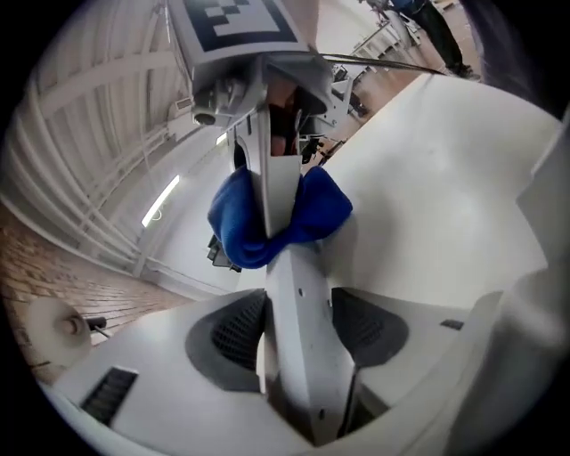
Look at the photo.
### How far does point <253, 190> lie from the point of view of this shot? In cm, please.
8.8 centimeters.

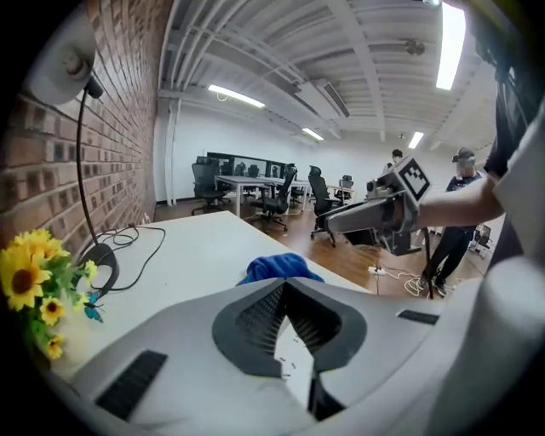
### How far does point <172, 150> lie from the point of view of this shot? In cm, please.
223.2 centimeters.

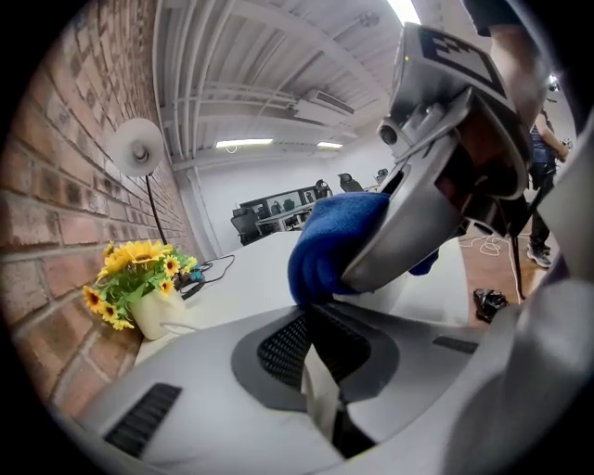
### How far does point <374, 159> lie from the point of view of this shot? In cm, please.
422.5 centimeters.

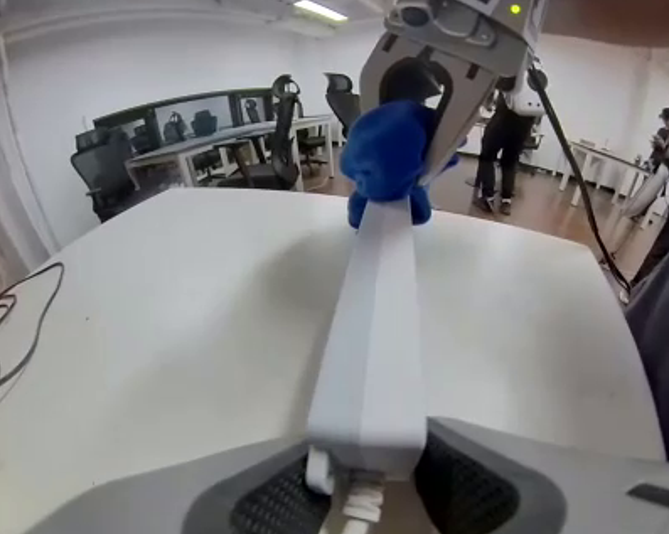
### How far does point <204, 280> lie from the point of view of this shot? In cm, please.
22.5 centimeters.

